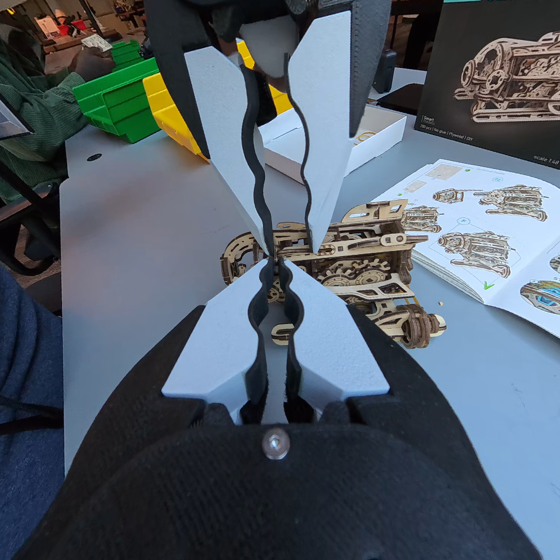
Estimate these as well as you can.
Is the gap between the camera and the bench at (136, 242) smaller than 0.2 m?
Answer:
No.
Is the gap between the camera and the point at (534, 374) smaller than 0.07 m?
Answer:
No.
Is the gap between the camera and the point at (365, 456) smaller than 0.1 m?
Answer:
Yes.
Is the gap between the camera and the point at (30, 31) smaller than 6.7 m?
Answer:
Yes.
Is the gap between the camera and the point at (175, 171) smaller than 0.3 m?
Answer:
No.
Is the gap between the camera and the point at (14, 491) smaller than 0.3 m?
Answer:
Yes.
